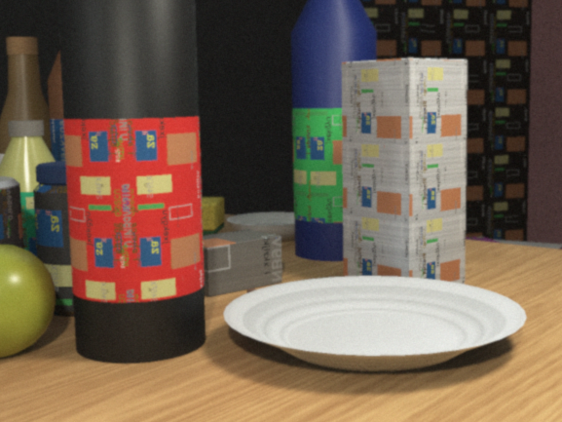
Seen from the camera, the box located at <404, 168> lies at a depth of 25.0in.
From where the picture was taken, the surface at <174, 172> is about 20.2in away.
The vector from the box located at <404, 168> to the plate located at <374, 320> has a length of 4.9in.
